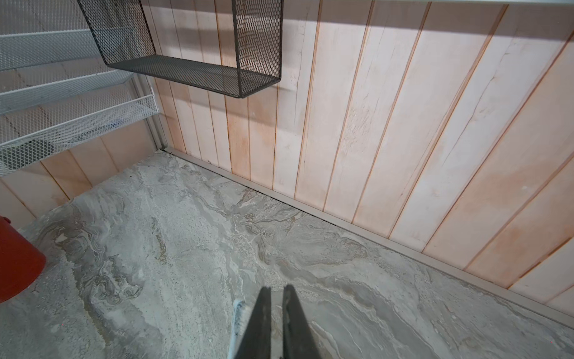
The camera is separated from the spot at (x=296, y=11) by 34.7 centimeters.
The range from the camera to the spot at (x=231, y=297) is 34.3 centimeters.
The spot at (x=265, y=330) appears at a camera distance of 6.8 centimeters.
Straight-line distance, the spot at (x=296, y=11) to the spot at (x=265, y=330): 41.5 centimeters.
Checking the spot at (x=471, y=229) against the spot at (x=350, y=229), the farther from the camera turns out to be the spot at (x=350, y=229).
